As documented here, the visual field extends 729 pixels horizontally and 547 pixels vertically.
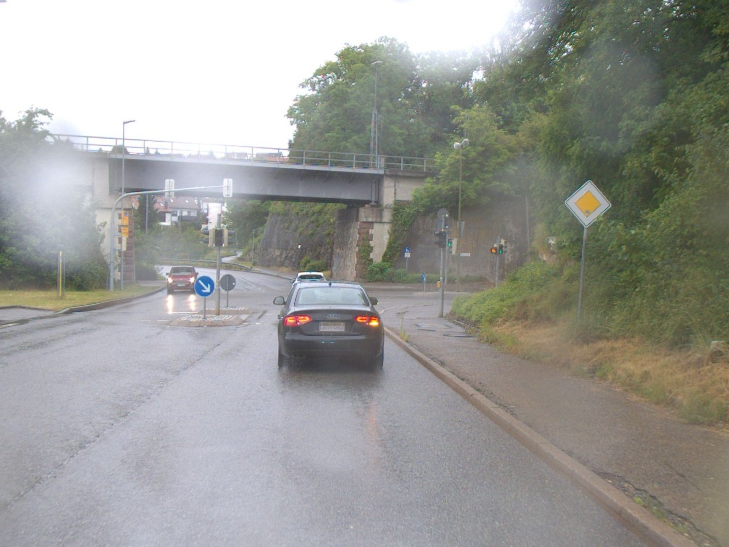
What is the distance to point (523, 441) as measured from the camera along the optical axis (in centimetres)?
806

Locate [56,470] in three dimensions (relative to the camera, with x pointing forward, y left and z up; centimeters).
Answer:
(646, 238, -145)

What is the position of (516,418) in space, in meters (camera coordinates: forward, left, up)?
(8.78, -1.57, -1.43)

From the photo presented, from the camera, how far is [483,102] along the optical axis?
22.0m

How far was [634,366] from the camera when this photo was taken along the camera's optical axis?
12538mm

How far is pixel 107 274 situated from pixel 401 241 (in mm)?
21904

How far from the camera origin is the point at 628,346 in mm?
13842

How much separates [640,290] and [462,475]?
8000 millimetres

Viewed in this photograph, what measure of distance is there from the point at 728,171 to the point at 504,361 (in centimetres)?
547

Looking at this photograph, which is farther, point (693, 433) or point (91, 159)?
point (91, 159)

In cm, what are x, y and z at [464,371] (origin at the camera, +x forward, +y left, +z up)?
(1313, -155, -144)

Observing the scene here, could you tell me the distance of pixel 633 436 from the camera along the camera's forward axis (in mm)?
8014

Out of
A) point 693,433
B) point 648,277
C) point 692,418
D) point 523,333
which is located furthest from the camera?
point 523,333

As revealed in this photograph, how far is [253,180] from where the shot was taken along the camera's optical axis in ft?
206

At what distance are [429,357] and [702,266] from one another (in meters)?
5.19

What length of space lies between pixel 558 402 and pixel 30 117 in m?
49.7

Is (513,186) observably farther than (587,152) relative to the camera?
Yes

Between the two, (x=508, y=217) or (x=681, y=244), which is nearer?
(x=681, y=244)

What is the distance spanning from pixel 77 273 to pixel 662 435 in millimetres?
45030

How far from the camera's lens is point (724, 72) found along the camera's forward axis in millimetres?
15070

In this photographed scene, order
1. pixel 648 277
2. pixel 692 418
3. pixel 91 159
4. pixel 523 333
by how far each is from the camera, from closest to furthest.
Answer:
1. pixel 692 418
2. pixel 648 277
3. pixel 523 333
4. pixel 91 159

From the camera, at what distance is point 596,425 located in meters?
8.47

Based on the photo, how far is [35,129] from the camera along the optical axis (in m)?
53.3
